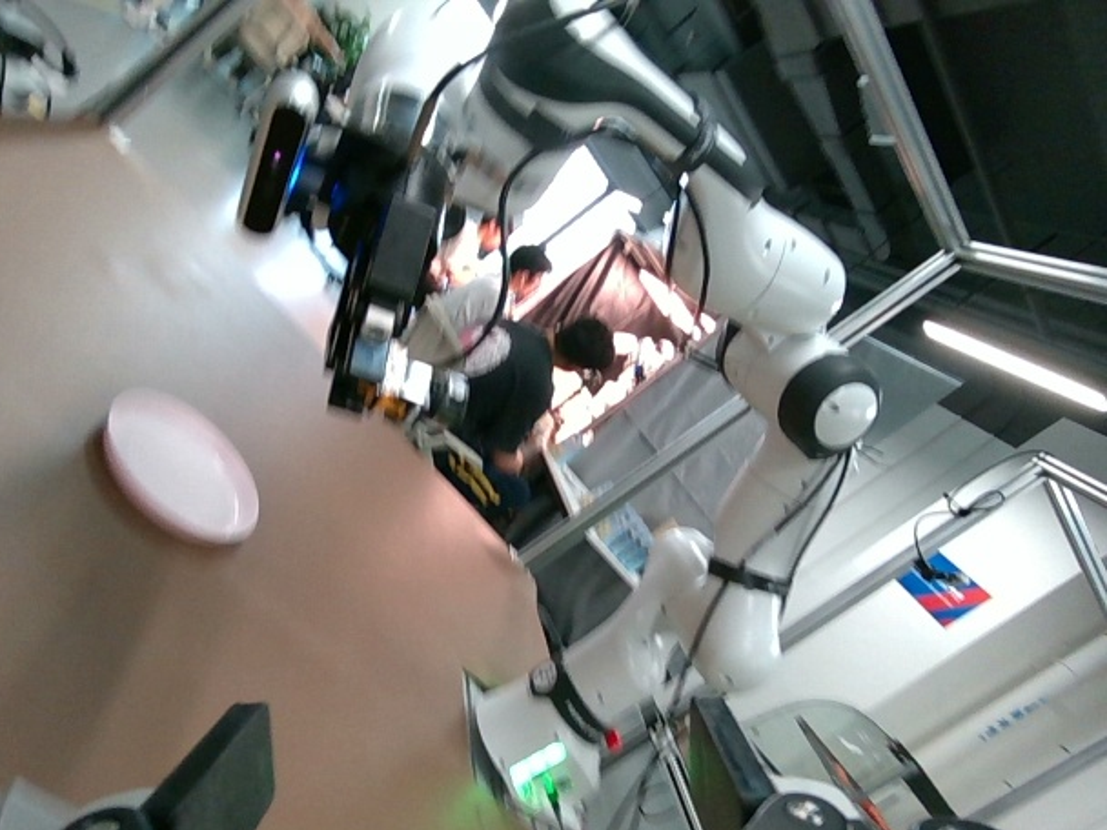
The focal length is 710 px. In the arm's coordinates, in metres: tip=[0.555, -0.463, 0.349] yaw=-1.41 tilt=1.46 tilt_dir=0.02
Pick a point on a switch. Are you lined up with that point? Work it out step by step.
Switch: pixel (385, 354)
Where the gripper would land, going straight down: below the picture
Error right in the picture ≈ -0.082 m
Error up in the picture ≈ 0.297 m
Picture right, in the arm's axes = (cos(yaw), sin(yaw)) = (cos(-1.41), sin(-1.41)) = (0.160, -0.987)
Picture up, in the arm's axes = (-sin(yaw), cos(yaw)) = (0.987, 0.160)
Move = error right × picture right + error up × picture up = -0.082 × (0.160, -0.987) + 0.297 × (0.987, 0.160) = (0.280, 0.128) m
Goal = tip + move = (0.555, -0.463) + (0.280, 0.128) = (0.835, -0.335) m
Length of the move = √(0.280² + 0.128²) = 0.308 m
Lined up (within 0.02 m)? 0.308 ≥ 0.02, so no
